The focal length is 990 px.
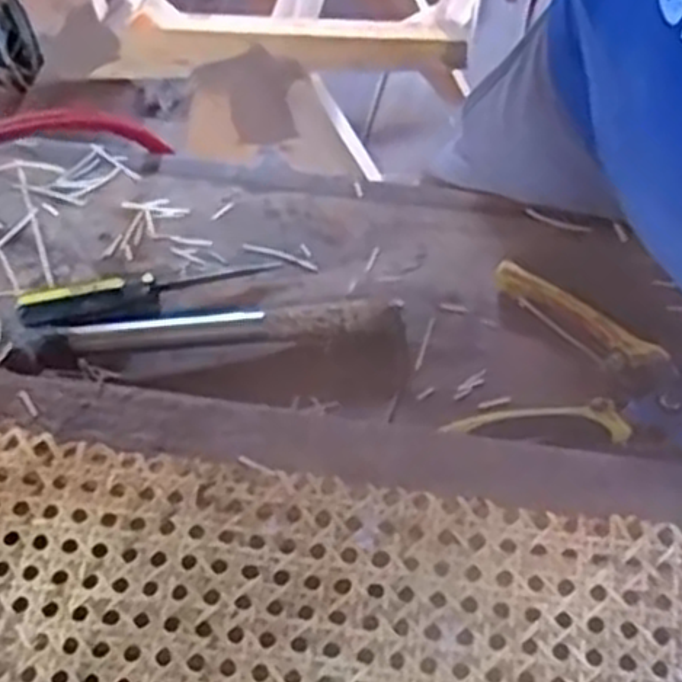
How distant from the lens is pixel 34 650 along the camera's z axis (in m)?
0.400

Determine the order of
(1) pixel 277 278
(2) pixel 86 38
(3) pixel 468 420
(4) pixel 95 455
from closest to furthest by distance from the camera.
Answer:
(4) pixel 95 455 → (3) pixel 468 420 → (1) pixel 277 278 → (2) pixel 86 38

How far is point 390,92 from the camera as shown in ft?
6.330

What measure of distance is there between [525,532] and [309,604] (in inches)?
3.85

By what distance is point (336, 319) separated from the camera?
618 millimetres

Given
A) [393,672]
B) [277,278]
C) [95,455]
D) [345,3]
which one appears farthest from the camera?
[345,3]

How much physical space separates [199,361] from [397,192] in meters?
0.197

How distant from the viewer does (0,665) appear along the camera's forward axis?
0.397 meters

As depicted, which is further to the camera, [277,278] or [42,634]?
[277,278]

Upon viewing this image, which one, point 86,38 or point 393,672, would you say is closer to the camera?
point 393,672

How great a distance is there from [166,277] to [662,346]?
0.322 meters

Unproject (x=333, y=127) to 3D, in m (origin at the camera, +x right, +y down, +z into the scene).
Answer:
(-0.008, -0.287, 1.392)

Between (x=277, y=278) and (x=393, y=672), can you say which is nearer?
(x=393, y=672)

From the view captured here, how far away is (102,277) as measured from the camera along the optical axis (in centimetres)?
64.9

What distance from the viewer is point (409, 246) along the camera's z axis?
68.1 centimetres

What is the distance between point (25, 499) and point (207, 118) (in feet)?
3.674

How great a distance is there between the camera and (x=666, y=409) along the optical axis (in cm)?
57.1

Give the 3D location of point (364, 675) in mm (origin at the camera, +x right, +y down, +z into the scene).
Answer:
(9, 134, 384)

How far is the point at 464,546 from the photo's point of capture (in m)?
0.415

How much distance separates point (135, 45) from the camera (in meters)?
1.372

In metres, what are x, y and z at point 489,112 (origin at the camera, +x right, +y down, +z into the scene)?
(0.101, -0.152, 0.685)

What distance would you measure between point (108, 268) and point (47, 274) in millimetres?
40
